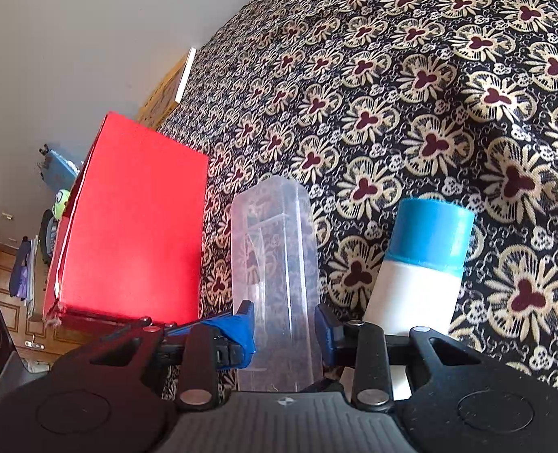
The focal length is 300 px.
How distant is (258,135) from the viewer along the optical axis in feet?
0.882

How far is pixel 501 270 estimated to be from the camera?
0.103 metres

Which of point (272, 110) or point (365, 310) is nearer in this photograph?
point (365, 310)

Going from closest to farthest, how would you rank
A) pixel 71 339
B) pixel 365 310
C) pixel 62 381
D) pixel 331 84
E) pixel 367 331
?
pixel 62 381, pixel 367 331, pixel 365 310, pixel 331 84, pixel 71 339

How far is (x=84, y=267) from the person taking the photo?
0.196 m

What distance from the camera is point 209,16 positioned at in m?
0.483

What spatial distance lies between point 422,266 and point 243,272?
89 millimetres

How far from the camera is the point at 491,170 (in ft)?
0.373

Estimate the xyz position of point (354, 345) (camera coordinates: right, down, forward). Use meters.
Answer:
(0.024, 0.038, 0.088)

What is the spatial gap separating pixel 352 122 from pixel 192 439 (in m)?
0.194

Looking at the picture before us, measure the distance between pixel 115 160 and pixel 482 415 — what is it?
29.4 centimetres

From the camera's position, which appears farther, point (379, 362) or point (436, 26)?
point (436, 26)

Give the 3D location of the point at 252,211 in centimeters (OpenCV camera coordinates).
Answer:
(-1.5, -0.8, 16.3)

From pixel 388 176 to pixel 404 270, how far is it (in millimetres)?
63

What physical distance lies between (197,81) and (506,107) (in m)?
0.479

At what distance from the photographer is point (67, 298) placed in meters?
0.178

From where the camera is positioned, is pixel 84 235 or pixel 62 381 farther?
pixel 84 235

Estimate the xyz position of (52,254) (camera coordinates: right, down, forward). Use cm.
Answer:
(-85.0, 9.8, 89.4)

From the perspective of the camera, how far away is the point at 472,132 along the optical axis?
0.125 m

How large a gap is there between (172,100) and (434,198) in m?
0.513

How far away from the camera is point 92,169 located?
0.731 feet

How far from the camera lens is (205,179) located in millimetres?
319

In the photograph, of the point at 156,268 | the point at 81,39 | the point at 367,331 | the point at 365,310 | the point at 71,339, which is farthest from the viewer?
the point at 71,339
